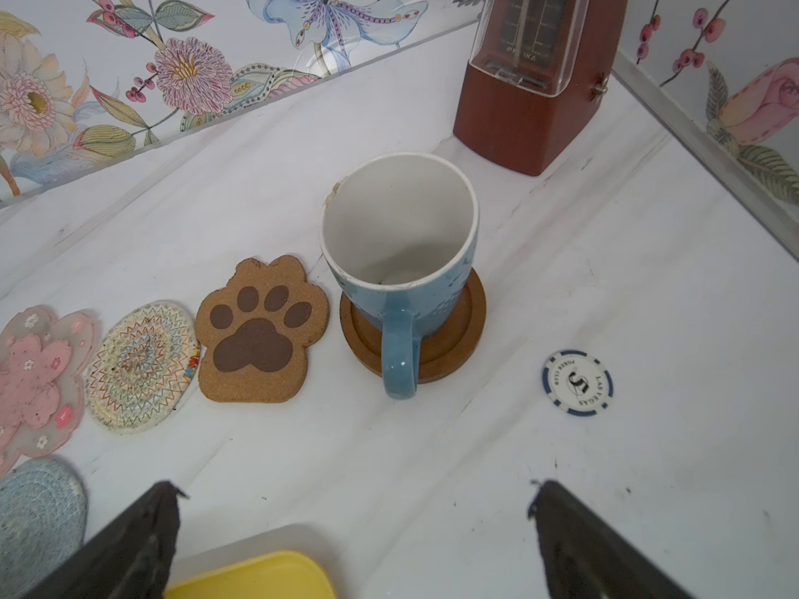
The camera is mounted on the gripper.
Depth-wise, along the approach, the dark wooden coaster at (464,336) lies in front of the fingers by 15.2 cm.
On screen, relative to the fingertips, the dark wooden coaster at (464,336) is higher.
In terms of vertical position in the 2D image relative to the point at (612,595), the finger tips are further up.
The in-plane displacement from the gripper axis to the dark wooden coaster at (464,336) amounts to 8.1 cm to the right and 5.1 cm down.
